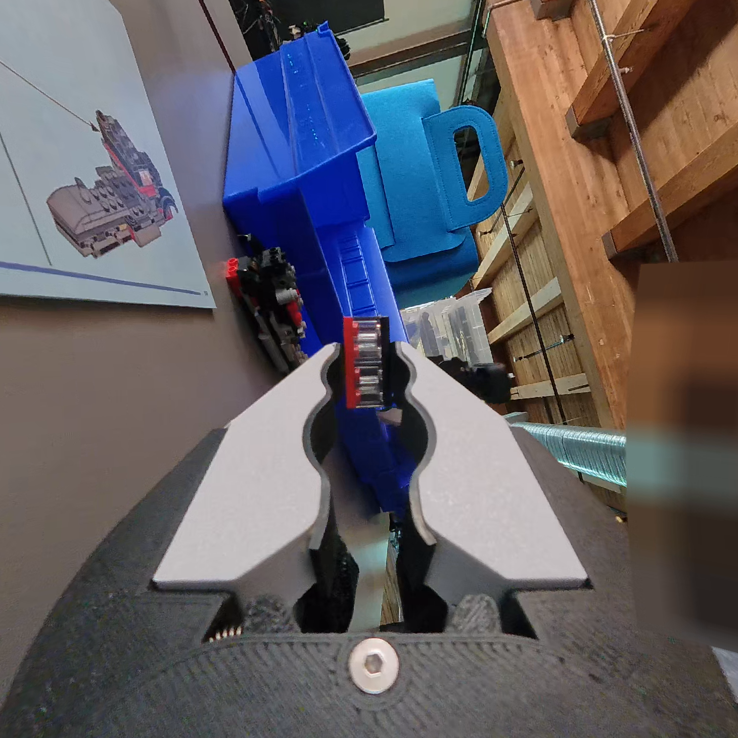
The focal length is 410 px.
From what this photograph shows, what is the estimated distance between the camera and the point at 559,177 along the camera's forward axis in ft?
12.903

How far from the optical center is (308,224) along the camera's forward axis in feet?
0.868

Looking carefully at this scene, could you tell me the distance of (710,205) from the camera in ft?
9.631

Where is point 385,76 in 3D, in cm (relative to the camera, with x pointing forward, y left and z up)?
(491.9, -19.3, 337.7)

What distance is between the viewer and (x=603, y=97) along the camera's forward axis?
3.513 meters

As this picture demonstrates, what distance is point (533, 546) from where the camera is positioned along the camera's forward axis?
0.067 m

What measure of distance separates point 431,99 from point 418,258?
0.250 m

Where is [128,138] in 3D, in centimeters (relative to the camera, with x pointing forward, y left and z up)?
(15.7, 8.9, 8.5)

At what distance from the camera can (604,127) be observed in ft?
12.691

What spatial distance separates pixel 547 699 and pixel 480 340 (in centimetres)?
193.6

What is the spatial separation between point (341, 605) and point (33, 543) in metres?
0.224

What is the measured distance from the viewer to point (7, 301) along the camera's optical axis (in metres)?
0.086

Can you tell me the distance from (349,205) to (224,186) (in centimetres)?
30.2

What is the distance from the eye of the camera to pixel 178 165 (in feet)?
0.673

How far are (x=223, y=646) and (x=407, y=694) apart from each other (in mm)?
24

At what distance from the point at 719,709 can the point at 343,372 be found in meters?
0.107

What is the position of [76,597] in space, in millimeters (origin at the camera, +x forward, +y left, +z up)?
(60, 44, -35)

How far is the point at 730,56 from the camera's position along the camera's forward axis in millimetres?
2601
